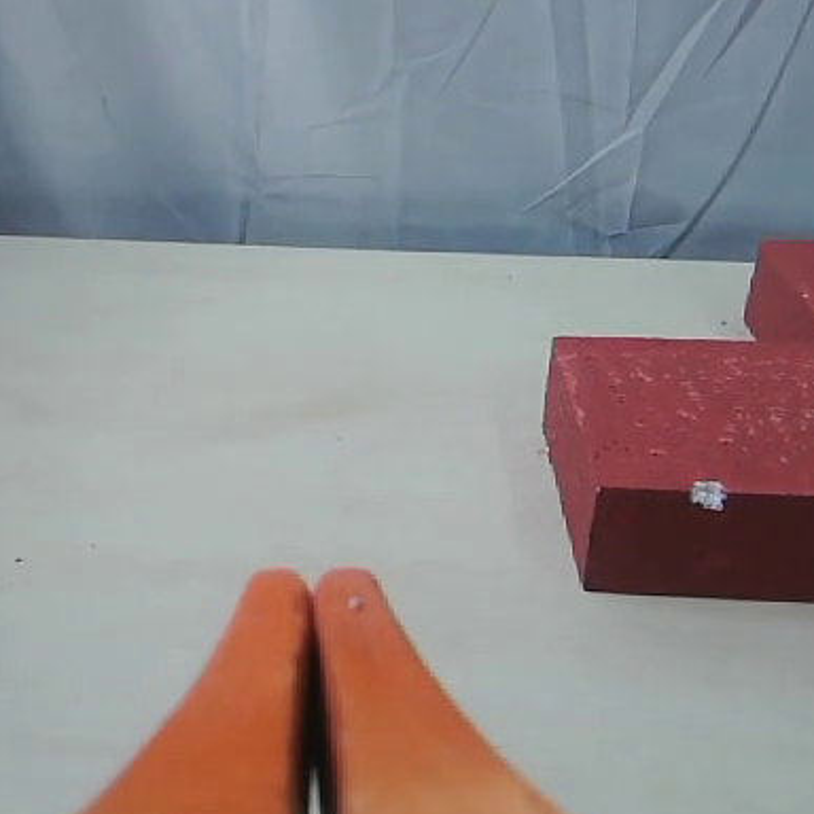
What's the approach-axis offset to the chipped brick at (772, 441) from the fingertips?
=> 10.5 inches.
L/R offset to the chipped brick at (772, 441) from the tips?
=> 7.0 inches to the right.
